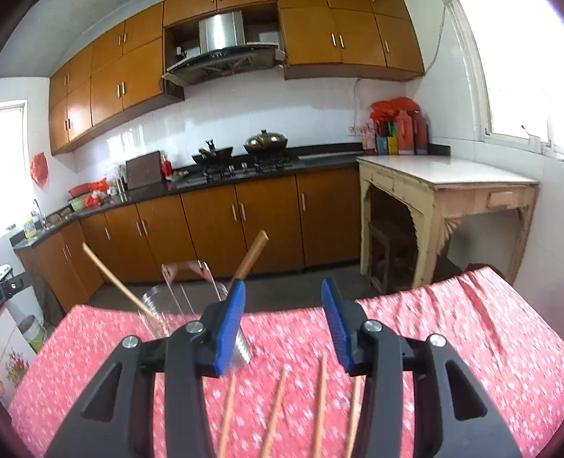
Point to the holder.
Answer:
[182,302]

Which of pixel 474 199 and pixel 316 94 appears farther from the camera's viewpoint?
pixel 316 94

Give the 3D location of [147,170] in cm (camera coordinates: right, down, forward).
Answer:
(-122.9, -53.4, 173.1)

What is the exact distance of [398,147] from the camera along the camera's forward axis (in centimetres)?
151.3

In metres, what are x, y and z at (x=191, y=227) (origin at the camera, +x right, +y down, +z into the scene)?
(-0.608, -0.009, 1.427)

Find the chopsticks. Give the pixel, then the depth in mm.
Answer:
(250, 256), 264 mm

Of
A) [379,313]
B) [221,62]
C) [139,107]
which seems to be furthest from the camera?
[139,107]

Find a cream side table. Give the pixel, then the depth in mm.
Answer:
(448, 189), 538 mm

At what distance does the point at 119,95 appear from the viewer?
3.911 feet

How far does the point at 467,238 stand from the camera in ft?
3.93

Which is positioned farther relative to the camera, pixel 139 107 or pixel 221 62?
pixel 139 107

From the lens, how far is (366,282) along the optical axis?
1.39 m

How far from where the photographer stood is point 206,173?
1.54 m

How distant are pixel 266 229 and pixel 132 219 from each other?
1002mm

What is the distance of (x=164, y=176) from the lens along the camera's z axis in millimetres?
1770

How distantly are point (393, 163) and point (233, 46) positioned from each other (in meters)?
1.22

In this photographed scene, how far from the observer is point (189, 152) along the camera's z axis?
1768mm

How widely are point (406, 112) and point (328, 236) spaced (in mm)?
1157

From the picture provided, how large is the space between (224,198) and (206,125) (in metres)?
0.82

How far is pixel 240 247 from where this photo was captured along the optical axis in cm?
149.6
